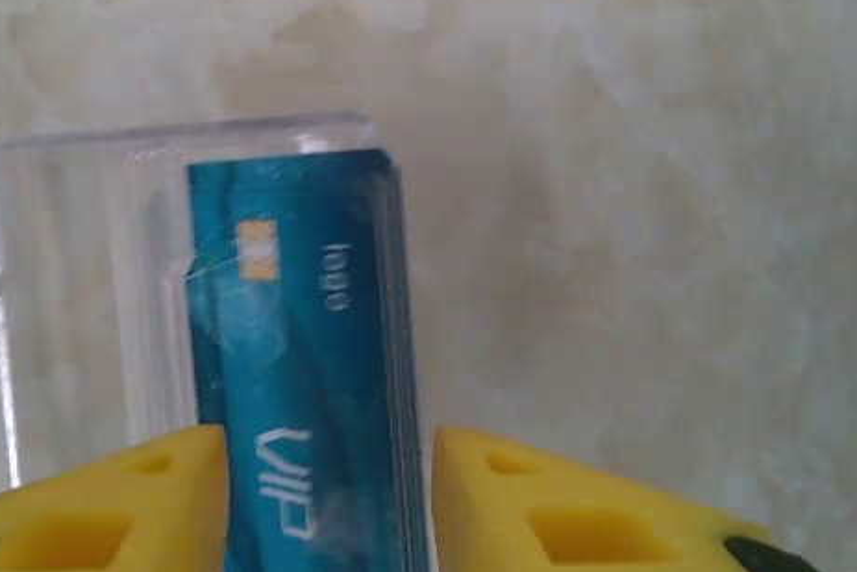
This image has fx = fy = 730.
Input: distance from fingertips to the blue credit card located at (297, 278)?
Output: ~1.6 in.
